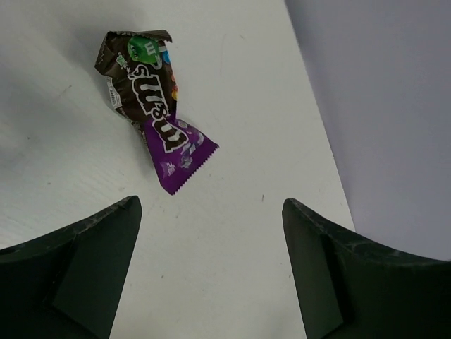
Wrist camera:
Is the gripper pointing at the purple packet near (134, 61) tightly enough, meaning within 1 inch?
A. No
B. Yes
A. No
Quick one: depth of the purple packet near (134, 61)?
A. 3.9 inches
B. 7.1 inches
C. 2.1 inches
D. 12.9 inches
B. 7.1 inches
